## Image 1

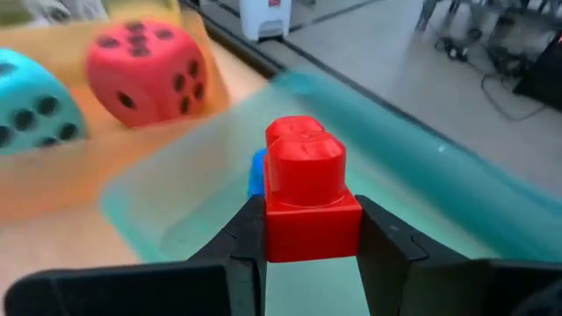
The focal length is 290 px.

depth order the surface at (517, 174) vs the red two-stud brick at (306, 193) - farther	The surface at (517, 174).
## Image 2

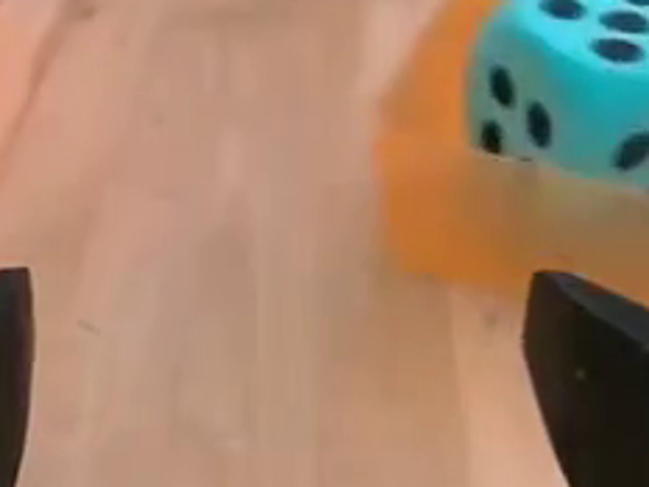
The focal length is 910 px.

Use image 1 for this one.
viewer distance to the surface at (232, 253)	6.4 cm.
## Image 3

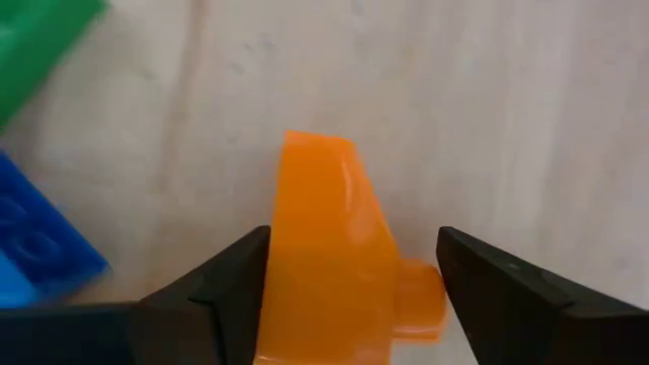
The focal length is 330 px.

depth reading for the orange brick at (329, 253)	9.5 cm.
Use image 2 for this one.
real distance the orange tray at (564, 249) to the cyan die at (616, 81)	5.8 cm.
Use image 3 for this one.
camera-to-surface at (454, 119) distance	12.3 cm.
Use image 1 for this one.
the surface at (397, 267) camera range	6.8 cm.
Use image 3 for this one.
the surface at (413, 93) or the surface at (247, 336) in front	The surface at (247, 336).
